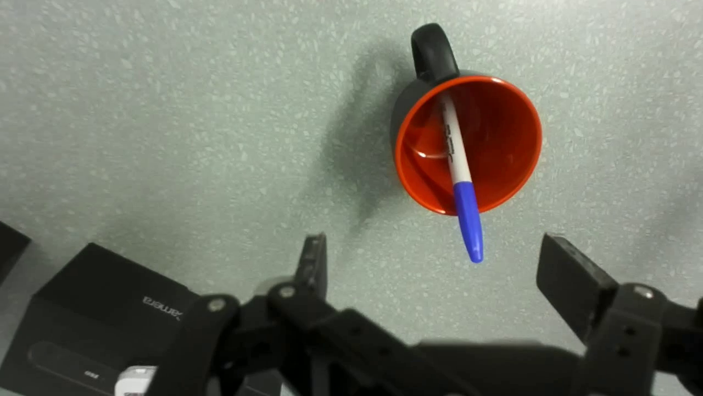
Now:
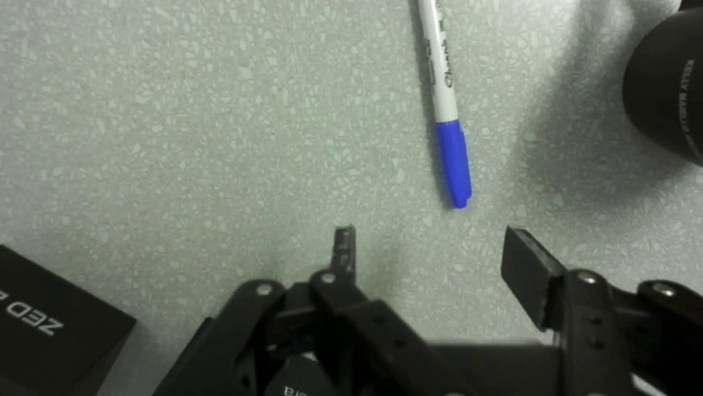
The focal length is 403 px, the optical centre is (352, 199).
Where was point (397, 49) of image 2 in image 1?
[243, 65]
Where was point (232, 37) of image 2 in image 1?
[114, 34]
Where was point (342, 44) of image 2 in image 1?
[202, 54]
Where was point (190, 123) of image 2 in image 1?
[79, 94]
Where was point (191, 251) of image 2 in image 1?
[79, 191]
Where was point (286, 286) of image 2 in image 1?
[156, 225]
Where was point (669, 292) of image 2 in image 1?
on the gripper
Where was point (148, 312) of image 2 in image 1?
[41, 234]
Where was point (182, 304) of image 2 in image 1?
[71, 231]
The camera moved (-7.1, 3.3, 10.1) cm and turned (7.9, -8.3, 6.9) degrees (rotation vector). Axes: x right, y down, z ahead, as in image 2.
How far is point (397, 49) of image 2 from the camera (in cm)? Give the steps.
Same point in image 1: (243, 65)
Lens distortion: small
Without the rotation = (243, 65) rotated by (-7.9, 8.3, -6.9) degrees = (295, 137)
Parallax in x = 295 - 397 = -102 px
Pixels from centre = 295 - 352 = -57 px
Depth = (focal length · move right - pixels from centre · move ahead) / parallax = (403 · (-7.1) - (-57) · 10.1) / (-102) = (-2861.3 - (-575.7)) / (-102) = -2285.6 / (-102) = 22.4 cm
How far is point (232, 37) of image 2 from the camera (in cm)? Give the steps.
Same point in image 1: (114, 34)
Lens distortion: small
Without the rotation = (114, 34) rotated by (-7.9, 8.3, -6.9) degrees = (182, 128)
Parallax in y = 128 - 37 = 91 px
Pixels from centre = 128 - 199 = -71 px
Depth = (focal length · move down - pixels from centre · move ahead) / parallax = (403 · 3.3 - (-71) · 10.1) / 91 = (1329.9 - (-717.1)) / 91 = 2047 / 91 = 22.5 cm
